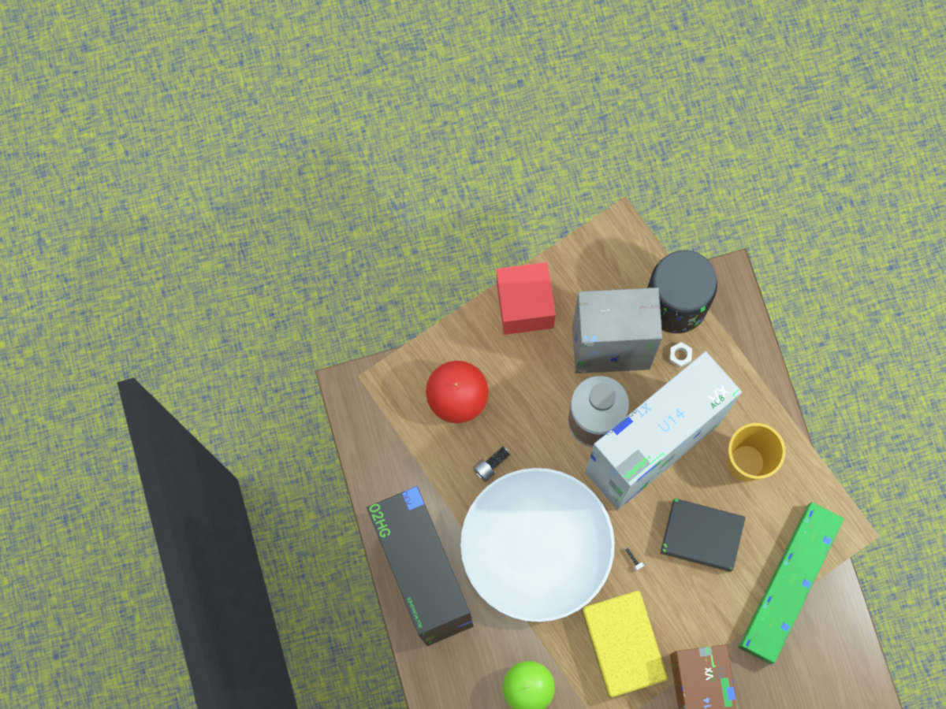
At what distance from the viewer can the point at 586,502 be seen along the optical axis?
2.02 meters

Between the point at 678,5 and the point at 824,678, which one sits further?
the point at 678,5

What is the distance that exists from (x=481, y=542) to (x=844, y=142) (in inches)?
44.58

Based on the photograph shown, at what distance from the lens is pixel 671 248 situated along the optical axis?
9.024 ft

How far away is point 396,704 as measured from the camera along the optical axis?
2.60 metres

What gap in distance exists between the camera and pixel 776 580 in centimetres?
198.3

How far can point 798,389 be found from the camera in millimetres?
2695

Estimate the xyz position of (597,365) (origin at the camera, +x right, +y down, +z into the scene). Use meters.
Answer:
(0.152, 0.014, 2.042)

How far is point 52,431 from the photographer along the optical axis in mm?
2700

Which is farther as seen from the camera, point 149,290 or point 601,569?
point 149,290

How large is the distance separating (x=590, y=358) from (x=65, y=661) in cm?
109.6

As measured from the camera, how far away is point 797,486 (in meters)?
2.04

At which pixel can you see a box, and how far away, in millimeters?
(661, 430), 1854 millimeters

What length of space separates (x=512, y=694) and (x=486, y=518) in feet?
0.70

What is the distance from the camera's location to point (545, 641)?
6.589 feet

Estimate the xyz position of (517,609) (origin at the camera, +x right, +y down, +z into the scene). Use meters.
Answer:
(0.053, 0.302, 1.993)

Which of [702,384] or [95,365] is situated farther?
[95,365]

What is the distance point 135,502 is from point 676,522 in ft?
3.36
